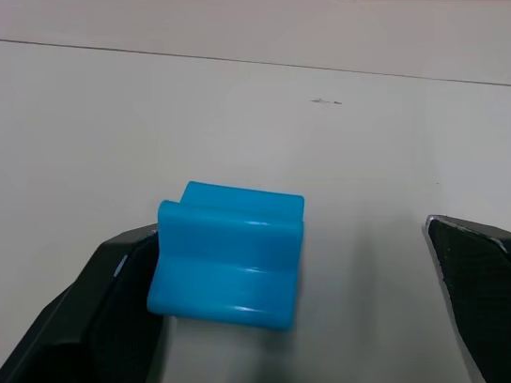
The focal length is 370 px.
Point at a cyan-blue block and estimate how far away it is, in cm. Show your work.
Location: (226, 255)
Edge pixels: (159, 245), (300, 264)
Apparent size = sqrt((300 - 159)^2 + (264 - 245)^2) = 142 px
True size ≈ 3.0 cm
Depth = focal length * true size / apparent size = 370 * 3.0 / 142 = 7.8 cm
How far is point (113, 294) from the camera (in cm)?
6.4
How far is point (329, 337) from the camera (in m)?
0.089
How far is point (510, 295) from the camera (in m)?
0.067
